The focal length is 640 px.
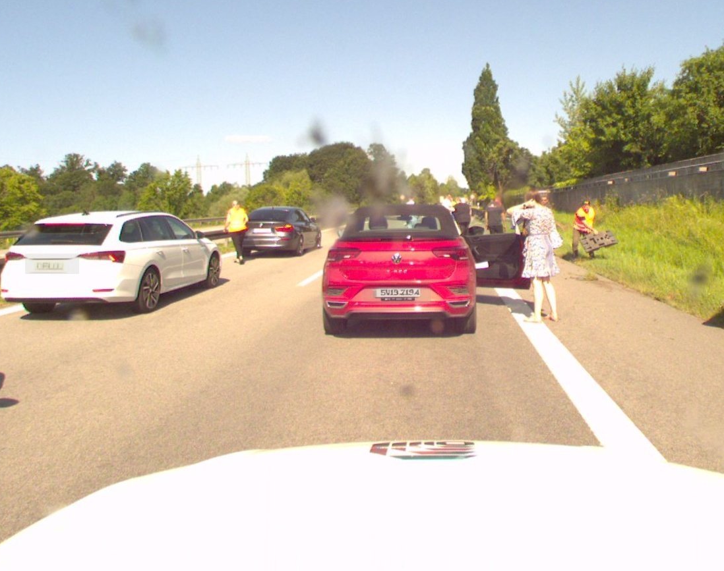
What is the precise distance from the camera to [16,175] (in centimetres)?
4395

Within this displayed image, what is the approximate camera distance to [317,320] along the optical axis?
8.61 metres

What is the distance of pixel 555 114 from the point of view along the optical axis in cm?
4158

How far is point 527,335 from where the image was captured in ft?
23.6

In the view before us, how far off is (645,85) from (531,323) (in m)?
24.3

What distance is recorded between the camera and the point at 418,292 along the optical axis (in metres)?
7.17

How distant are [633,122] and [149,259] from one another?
2588 centimetres

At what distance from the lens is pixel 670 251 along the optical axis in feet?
52.6

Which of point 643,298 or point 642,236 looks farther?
point 642,236

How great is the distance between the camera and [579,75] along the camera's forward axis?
40460mm

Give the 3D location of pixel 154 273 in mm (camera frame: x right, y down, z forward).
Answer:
(-2988, -215, 9691)

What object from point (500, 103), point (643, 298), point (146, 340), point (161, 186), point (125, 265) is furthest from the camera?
point (161, 186)

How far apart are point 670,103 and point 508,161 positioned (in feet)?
110

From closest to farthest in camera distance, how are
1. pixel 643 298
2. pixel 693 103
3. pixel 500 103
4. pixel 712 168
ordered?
pixel 643 298 → pixel 712 168 → pixel 693 103 → pixel 500 103

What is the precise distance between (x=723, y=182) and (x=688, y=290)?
10751mm

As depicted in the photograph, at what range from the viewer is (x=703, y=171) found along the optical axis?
716 inches

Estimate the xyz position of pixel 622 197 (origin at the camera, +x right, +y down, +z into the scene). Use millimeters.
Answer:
(11667, -3871, 27469)

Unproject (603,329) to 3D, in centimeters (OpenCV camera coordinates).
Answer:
(286, 50, 743)

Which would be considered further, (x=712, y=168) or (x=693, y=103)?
(x=693, y=103)

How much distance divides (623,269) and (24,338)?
10431 millimetres

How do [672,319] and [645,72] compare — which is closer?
[672,319]

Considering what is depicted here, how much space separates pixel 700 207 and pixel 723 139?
4.59m

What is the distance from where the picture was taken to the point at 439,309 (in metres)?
6.94
